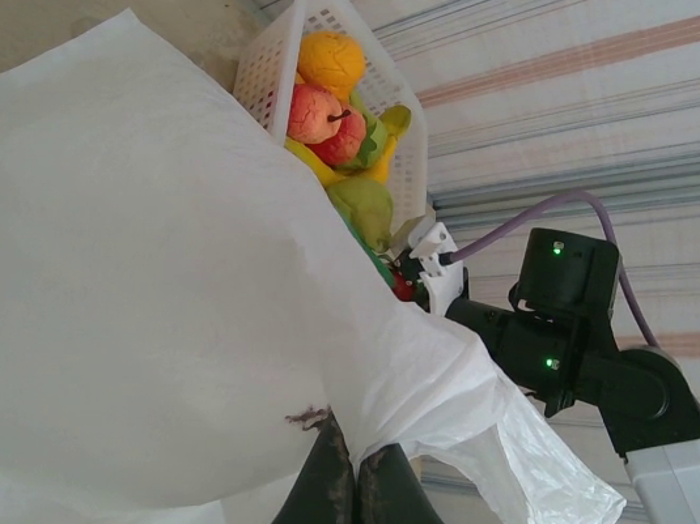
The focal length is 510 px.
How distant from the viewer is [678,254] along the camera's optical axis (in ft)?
2.49

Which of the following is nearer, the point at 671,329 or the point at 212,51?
the point at 212,51

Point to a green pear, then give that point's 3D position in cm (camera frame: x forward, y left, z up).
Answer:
(365, 207), at (45.9, -1.4, 4.9)

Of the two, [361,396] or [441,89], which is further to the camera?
[441,89]

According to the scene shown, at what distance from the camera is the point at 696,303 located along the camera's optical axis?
28.60 inches

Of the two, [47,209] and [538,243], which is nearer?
[47,209]

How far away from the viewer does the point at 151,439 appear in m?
0.24

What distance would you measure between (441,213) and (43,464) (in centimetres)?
81.4

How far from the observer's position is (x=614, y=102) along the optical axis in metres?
0.66

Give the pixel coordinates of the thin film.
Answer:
[131, 273]

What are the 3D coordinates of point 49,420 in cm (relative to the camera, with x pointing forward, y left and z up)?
(24.2, 14.4, -7.6)

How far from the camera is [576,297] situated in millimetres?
376

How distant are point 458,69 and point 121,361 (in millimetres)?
546

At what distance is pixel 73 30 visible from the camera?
0.35 meters

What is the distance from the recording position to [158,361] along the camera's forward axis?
241 millimetres

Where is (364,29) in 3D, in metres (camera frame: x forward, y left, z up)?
(0.499, -0.014, 0.230)

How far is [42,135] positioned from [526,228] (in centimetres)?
79.1

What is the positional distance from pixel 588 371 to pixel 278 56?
0.35m

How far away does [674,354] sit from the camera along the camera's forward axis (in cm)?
72.2
